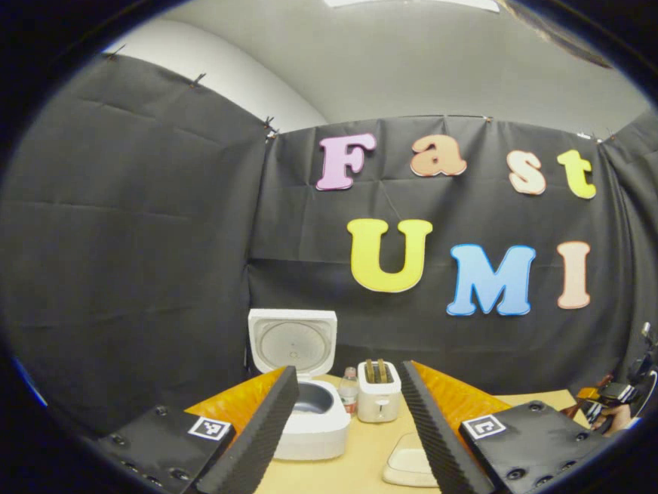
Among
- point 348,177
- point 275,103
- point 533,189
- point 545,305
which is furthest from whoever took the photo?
point 275,103

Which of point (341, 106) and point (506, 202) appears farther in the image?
point (341, 106)

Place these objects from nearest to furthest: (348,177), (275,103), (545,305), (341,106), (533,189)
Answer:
(545,305) < (533,189) < (348,177) < (275,103) < (341,106)

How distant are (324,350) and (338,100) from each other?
3317mm

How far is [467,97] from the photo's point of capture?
6.415 ft

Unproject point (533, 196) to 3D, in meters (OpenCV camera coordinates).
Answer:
(0.880, -0.272, 0.742)

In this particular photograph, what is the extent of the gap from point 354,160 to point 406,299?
82.0 cm

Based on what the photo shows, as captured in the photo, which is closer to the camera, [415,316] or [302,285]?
[415,316]

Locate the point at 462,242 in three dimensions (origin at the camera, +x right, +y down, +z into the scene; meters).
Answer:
(0.548, -0.029, 0.886)

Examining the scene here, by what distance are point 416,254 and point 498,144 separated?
2.477 feet

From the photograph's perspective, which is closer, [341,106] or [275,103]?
[275,103]

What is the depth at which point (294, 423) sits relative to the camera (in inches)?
16.03

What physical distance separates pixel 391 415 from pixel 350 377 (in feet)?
0.709

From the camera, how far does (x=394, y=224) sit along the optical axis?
3.391 ft

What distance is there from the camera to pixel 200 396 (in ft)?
2.574

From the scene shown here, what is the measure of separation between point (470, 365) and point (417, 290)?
45.8 cm

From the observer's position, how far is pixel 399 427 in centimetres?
56.6

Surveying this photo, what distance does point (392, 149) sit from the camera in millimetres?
1096

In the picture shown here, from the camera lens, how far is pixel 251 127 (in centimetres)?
129.7

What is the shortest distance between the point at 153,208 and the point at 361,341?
1.102 metres

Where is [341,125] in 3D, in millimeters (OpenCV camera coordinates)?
(58, -818, 1262)

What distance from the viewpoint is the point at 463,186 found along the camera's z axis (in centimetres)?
91.2

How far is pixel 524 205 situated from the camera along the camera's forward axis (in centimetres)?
76.3
